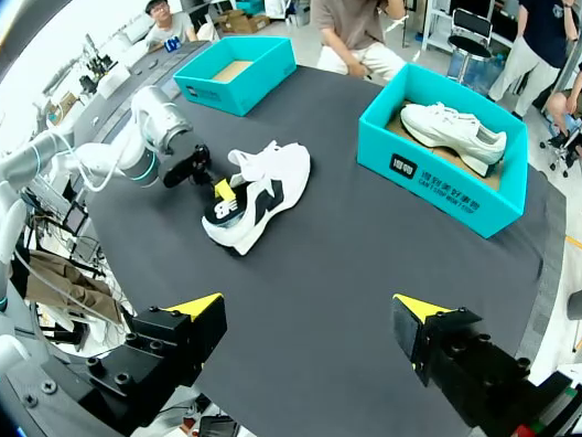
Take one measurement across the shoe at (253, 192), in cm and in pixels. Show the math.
Actual size ≈ 14.1 cm
Endpoints: (229, 182), (289, 208)
Size in pixels = √((289 − 229)² + (208 − 182)²) = 65 px
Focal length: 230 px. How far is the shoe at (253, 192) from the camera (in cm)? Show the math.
Distance from the camera = focal length × actual size / size in pixels = 230 × 14.1 / 65 = 49.9 cm
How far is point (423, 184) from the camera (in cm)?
44.1
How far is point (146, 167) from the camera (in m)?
0.45
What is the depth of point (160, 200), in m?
0.59
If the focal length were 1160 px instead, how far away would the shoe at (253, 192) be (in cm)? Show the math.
Distance from the camera = focal length × actual size / size in pixels = 1160 × 14.1 / 65 = 251.6 cm
